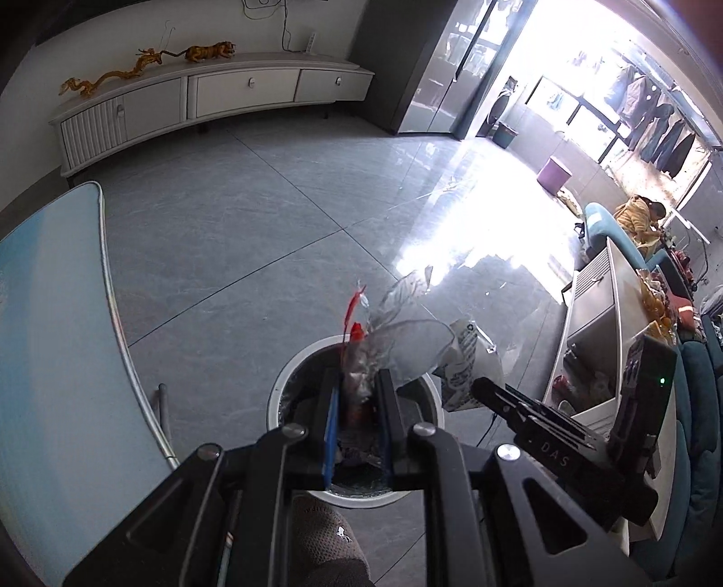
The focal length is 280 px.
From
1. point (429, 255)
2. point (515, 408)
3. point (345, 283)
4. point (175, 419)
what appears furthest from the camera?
point (429, 255)

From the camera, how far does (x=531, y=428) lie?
13.0 cm

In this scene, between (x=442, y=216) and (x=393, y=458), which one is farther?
(x=442, y=216)

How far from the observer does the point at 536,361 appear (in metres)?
0.88

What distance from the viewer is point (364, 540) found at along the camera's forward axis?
44.3cm

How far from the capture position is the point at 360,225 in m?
0.97

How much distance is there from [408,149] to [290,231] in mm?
1142

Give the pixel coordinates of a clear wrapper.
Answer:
[388,342]

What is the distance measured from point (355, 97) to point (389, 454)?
77.32 inches

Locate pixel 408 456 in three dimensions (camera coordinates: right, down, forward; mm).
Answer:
(15, 45, 72)

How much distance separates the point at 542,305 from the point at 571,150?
3.01m

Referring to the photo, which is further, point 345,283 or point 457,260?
point 457,260

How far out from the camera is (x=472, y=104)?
1.81 meters

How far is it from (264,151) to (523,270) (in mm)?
1363

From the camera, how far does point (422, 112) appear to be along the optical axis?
1.55 meters

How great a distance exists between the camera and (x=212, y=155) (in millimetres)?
977

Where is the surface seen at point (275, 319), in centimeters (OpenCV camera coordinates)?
(-20.5, 3.8, 67.5)

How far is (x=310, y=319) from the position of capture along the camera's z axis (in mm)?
707
